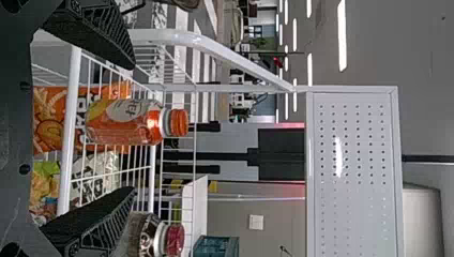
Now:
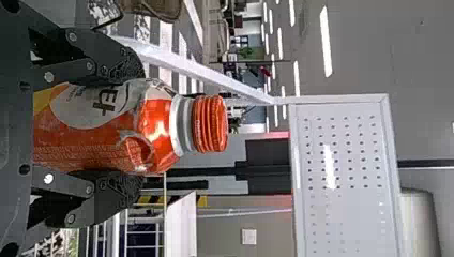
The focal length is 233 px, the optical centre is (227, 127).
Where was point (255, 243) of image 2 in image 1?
[261, 228]
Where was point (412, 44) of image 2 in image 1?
[432, 40]
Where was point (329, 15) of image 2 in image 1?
[347, 7]
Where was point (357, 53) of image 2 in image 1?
[373, 47]
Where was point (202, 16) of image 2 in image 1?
[217, 4]
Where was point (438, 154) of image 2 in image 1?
[449, 152]
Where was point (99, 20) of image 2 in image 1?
[120, 7]
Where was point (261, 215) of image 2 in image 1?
[269, 202]
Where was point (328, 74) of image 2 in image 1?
[342, 68]
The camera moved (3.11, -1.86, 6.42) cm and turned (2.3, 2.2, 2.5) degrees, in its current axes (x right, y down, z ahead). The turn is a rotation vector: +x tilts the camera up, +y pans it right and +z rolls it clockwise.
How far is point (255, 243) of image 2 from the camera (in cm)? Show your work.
In image 1: (261, 228)
Lens distortion: small
Without the rotation = (261, 228) rotated by (-2.3, -2.2, -2.5) degrees = (257, 237)
Parallax in y = 237 - 243 = -6 px, too small to triangulate
Estimated depth ≈ 196.1 cm
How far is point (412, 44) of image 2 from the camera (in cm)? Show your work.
In image 1: (432, 40)
Lens distortion: small
Without the rotation = (432, 40) rotated by (-2.3, -2.2, -2.5) degrees = (410, 45)
Parallax in x = 410 - 412 = -2 px, too small to triangulate
Estimated depth ≈ 216.6 cm
